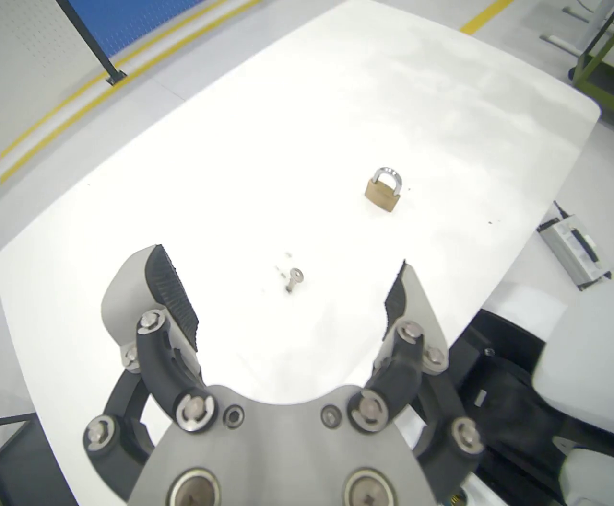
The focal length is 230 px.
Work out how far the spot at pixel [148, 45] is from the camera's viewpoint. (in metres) It's roughly 1.59 metres from the lens.
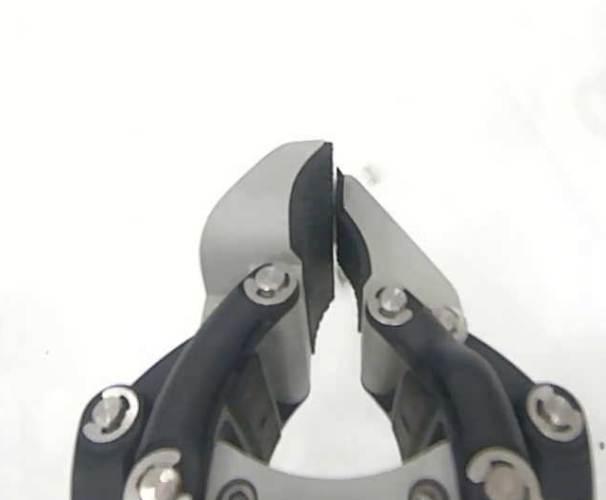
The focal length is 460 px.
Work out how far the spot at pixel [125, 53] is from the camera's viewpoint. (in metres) It's roughly 0.23 metres from the lens.
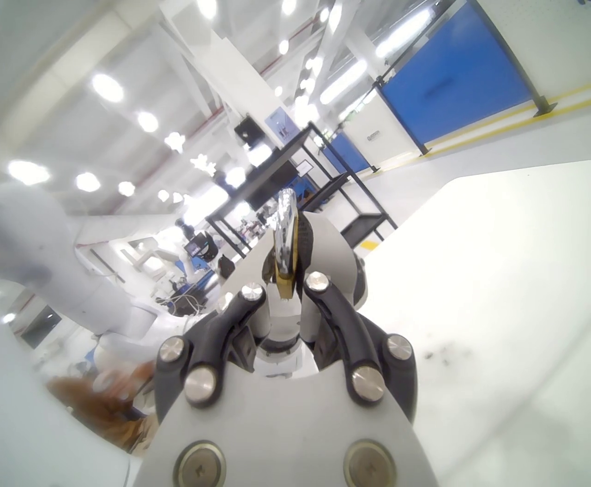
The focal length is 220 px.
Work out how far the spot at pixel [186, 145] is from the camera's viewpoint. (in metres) It's roughly 4.93 metres from the lens.
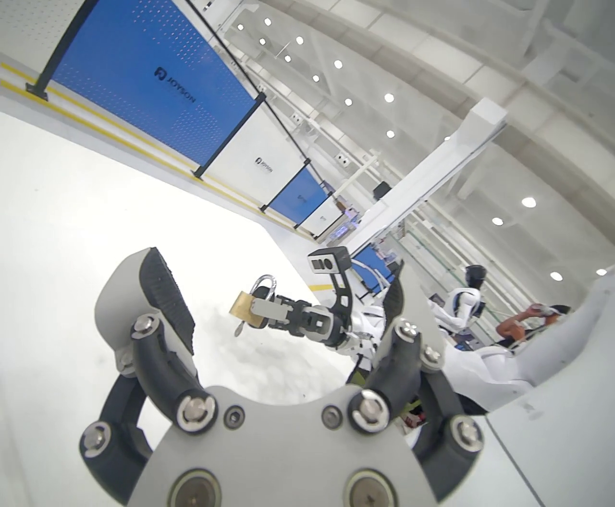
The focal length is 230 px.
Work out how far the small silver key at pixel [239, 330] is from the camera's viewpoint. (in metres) It's roughly 0.36 metres from the lens.
